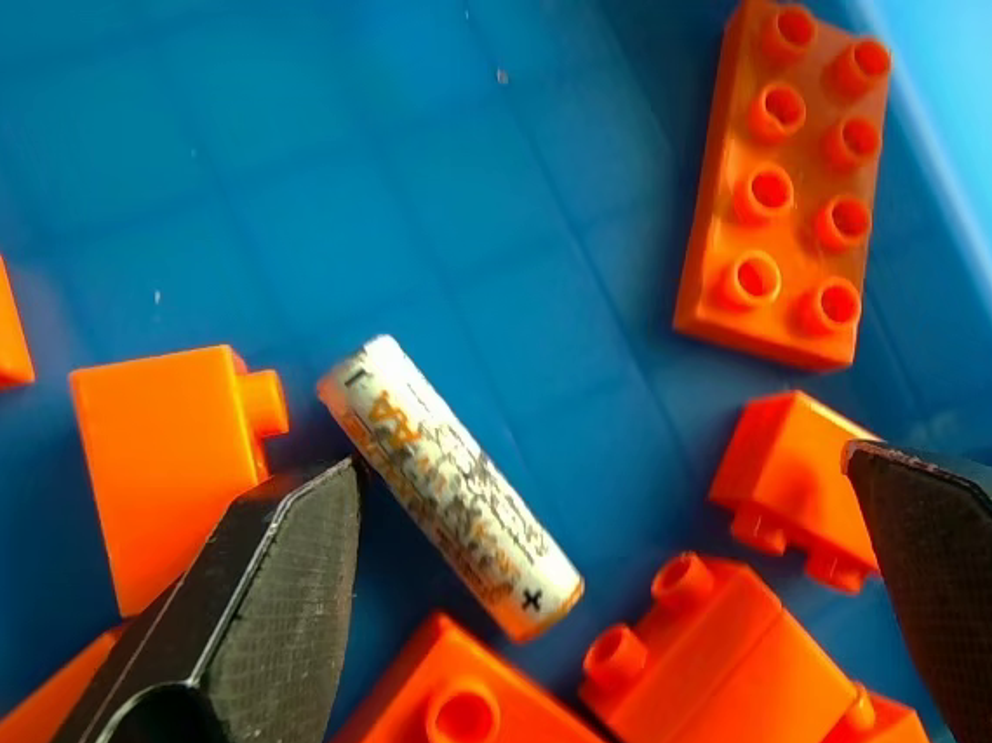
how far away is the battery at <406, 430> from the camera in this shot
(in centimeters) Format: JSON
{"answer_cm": 9.3}

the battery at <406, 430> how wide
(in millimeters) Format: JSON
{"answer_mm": 13}

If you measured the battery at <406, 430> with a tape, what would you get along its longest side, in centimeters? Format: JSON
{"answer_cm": 4.6}

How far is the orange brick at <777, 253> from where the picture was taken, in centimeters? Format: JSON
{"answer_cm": 11.5}

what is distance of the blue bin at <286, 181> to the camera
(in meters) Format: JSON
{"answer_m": 0.109}

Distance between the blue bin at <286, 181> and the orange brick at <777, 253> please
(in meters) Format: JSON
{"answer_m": 0.081}

